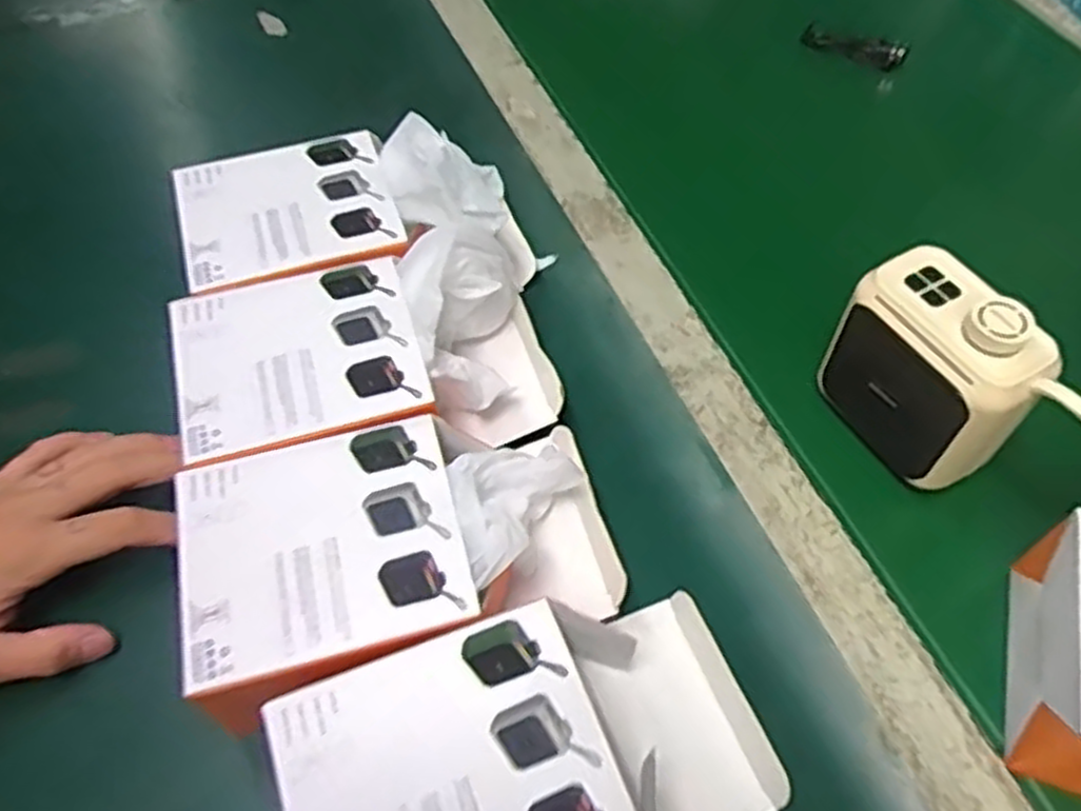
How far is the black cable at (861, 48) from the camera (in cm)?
62.0
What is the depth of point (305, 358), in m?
0.375
